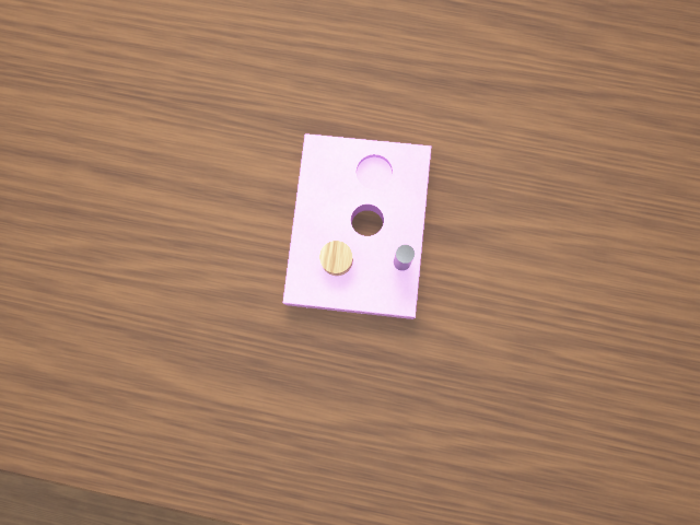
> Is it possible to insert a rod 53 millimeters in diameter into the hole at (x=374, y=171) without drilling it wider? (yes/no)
no
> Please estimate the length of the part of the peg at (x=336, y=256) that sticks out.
13 millimeters
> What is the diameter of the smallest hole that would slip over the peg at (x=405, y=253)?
12 millimeters
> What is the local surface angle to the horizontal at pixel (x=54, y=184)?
0°
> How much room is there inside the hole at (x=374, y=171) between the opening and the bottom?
6 millimeters
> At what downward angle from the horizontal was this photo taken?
80°
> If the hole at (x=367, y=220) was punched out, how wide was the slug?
23 millimeters
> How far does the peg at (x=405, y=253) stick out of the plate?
32 millimeters
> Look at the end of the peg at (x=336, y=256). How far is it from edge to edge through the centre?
22 millimeters
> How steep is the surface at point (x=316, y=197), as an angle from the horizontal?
0°
